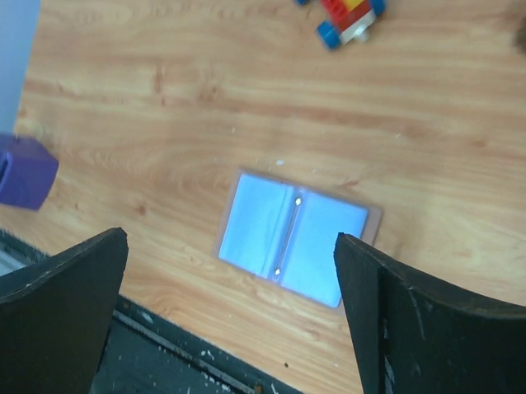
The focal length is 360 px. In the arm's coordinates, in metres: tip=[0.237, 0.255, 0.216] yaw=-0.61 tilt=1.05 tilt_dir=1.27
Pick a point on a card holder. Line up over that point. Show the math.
Card holder: at (284, 222)
Going straight down, the gripper lands at: (344, 233)
Gap right in the image ≈ -0.058 m
Gap up in the image ≈ 0.011 m
Image right, in the arm's axes = (cos(yaw), sin(yaw)) = (cos(-0.61), sin(-0.61)) = (0.820, -0.573)
Image up, in the arm's axes = (-sin(yaw), cos(yaw)) = (0.573, 0.820)
Move = gap right × image right + gap up × image up = -0.058 × (0.820, -0.573) + 0.011 × (0.573, 0.820) = (-0.041, 0.042) m
Target = tip + move = (0.237, 0.255) + (-0.041, 0.042) = (0.196, 0.297) m
Distance to move = √((-0.041)² + 0.042²) = 0.059 m
Lined up before moving (within 0.02 m)? 0.059 ≥ 0.02, so no
